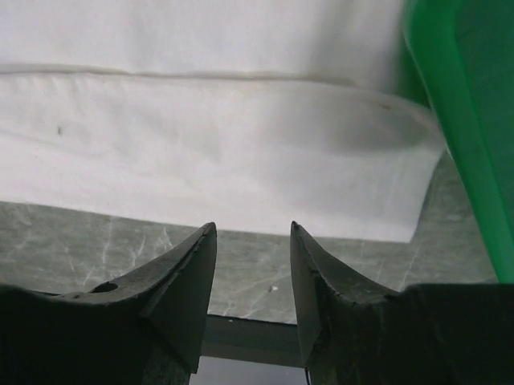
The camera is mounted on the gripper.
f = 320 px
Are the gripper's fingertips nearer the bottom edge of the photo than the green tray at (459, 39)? Yes.
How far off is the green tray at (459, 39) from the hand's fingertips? 10.6 centimetres.
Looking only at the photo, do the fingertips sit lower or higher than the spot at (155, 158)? Lower.
